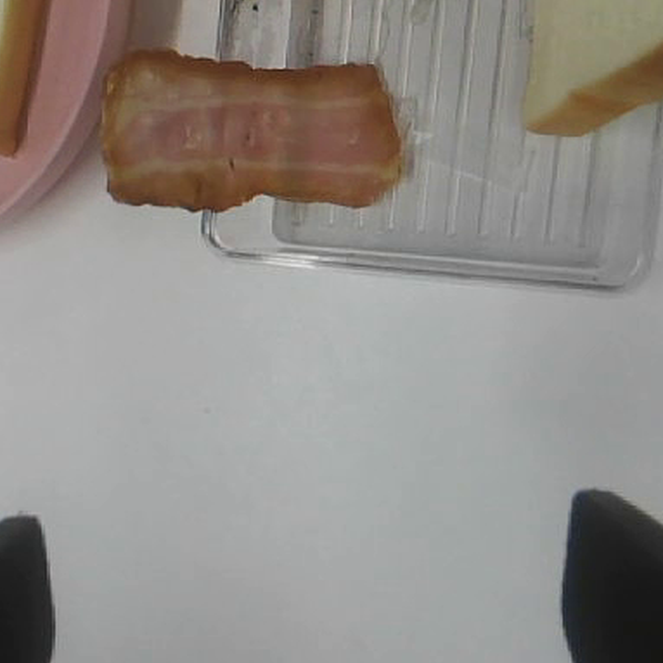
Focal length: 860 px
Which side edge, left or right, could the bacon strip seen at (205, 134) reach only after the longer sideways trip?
Right
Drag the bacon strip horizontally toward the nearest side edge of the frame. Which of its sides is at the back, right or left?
Right
